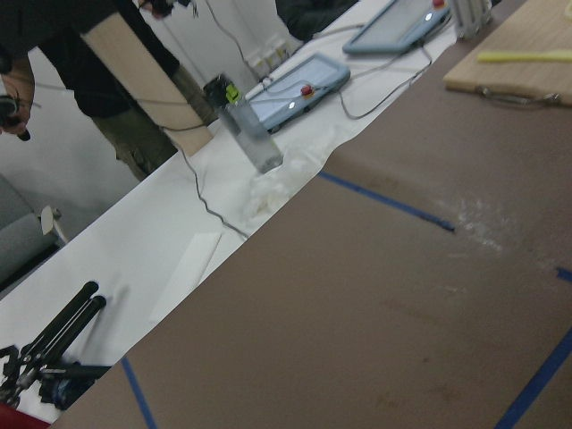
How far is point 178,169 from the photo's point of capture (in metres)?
1.158

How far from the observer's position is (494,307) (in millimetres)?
386

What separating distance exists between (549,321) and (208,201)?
0.741 metres

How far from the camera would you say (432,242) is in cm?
46.7

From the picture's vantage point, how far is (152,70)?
41.33 inches

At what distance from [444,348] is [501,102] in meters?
0.361

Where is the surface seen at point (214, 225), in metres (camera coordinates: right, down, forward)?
(-0.152, 0.019, 0.880)

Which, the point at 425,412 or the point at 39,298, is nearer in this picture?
the point at 425,412

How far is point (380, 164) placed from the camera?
59.6cm

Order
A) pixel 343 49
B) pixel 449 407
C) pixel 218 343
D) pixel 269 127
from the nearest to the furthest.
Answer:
pixel 449 407 < pixel 218 343 < pixel 269 127 < pixel 343 49

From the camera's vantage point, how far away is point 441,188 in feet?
1.688

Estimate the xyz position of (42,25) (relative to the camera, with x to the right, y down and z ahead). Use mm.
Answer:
(-529, -415, 896)

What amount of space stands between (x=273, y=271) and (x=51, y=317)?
664 millimetres

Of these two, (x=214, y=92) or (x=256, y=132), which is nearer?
(x=214, y=92)

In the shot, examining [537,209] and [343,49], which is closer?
[537,209]

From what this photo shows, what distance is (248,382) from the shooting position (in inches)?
18.02

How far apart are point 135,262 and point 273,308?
1.736 feet

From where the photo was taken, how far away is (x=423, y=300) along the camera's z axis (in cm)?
42.5

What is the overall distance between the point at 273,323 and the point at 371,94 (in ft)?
2.110

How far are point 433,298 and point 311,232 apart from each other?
0.197 m

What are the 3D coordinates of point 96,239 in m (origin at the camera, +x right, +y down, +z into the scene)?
(-0.503, 0.061, 1.098)

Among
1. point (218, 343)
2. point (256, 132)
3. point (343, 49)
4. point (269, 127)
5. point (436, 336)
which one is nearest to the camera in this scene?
point (436, 336)

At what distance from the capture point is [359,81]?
101.2 cm
